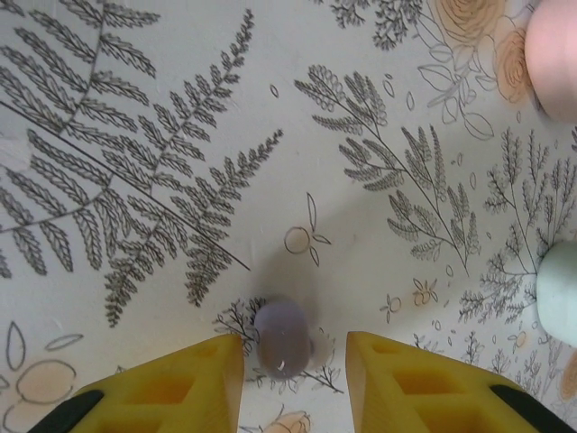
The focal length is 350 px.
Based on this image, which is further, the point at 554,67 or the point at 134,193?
the point at 554,67

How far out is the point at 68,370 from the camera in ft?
0.253

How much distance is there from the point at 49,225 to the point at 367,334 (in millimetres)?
76

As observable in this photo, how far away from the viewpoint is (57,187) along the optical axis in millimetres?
70

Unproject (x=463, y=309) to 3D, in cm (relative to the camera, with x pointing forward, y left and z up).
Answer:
(15.3, -7.6, -4.1)

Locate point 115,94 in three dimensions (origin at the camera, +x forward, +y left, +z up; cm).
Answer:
(7.1, 3.6, 2.5)

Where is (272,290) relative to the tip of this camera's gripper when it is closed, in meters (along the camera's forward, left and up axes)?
(0.007, 0.006, 0.014)

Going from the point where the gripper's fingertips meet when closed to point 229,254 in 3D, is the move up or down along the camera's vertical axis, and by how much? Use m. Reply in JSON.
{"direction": "up", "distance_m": 0.026}

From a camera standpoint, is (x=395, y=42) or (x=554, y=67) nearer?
(x=395, y=42)

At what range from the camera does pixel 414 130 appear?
0.382 feet

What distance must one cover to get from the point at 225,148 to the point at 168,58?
0.075 feet

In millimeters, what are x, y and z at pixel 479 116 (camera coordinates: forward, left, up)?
(132, -71, 38)

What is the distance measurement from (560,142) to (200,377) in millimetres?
190

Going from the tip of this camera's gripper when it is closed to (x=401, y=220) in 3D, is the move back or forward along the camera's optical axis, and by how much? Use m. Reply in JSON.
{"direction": "forward", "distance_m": 0.029}

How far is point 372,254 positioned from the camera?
0.386ft

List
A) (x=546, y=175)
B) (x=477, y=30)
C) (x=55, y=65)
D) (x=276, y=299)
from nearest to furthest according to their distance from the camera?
(x=55, y=65) < (x=276, y=299) < (x=477, y=30) < (x=546, y=175)

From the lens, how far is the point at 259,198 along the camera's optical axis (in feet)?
0.304

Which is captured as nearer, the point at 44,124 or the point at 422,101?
the point at 44,124

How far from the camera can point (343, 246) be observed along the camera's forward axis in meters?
0.111

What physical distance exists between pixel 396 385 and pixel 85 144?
0.250ft

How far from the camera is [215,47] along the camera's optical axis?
0.080 m

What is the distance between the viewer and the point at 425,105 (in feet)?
0.383

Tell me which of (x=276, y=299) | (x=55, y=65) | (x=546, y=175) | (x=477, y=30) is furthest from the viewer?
(x=546, y=175)

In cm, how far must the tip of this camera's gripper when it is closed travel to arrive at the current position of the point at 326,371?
3.1

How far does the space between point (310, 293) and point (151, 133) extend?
6.3 centimetres

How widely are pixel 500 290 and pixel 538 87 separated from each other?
9.1cm

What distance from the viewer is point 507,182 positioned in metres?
0.151
